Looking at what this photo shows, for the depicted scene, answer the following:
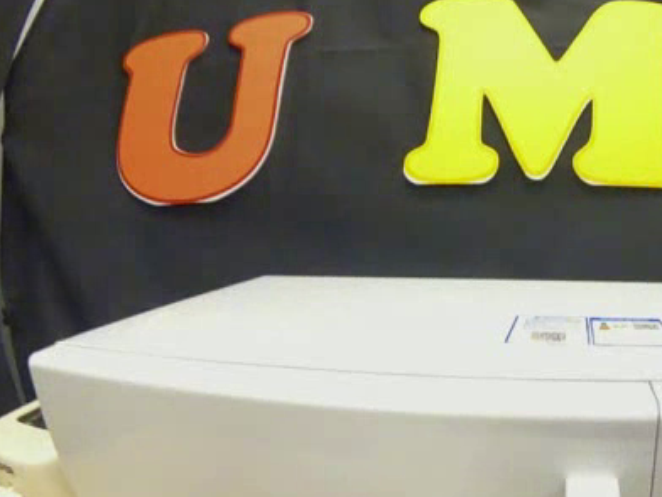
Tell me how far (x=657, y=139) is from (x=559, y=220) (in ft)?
0.532

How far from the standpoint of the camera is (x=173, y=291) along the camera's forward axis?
72.3cm

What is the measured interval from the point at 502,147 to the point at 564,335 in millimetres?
413

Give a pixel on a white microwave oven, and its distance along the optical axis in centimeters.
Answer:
(392, 469), 17.6 centimeters

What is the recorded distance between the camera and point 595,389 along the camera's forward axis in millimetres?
161

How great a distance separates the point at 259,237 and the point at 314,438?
20.22 inches

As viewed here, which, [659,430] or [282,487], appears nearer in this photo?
[659,430]

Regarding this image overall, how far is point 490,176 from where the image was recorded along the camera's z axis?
1.960ft

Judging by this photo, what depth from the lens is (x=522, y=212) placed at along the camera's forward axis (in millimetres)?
584

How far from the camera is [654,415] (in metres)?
0.140

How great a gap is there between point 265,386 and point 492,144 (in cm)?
49.0

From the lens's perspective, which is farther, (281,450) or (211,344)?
(211,344)

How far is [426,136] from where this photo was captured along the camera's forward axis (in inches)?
24.54

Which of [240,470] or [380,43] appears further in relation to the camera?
[380,43]

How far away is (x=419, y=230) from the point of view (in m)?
0.624

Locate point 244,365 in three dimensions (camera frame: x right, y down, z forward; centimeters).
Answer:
(-3.9, 5.3, 22.4)

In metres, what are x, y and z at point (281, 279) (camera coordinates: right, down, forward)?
(-0.047, 0.030, 0.498)

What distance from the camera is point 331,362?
0.713ft
